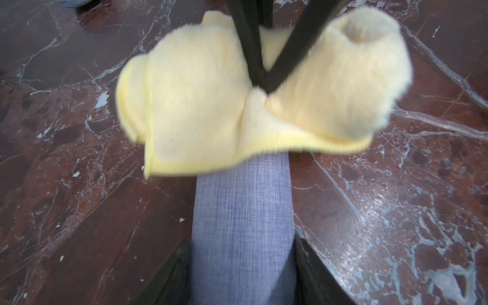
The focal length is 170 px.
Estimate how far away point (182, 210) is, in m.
0.135
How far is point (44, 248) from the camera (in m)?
0.138
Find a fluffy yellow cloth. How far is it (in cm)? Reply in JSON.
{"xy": [192, 108], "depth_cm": 10.8}
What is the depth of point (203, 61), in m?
0.102
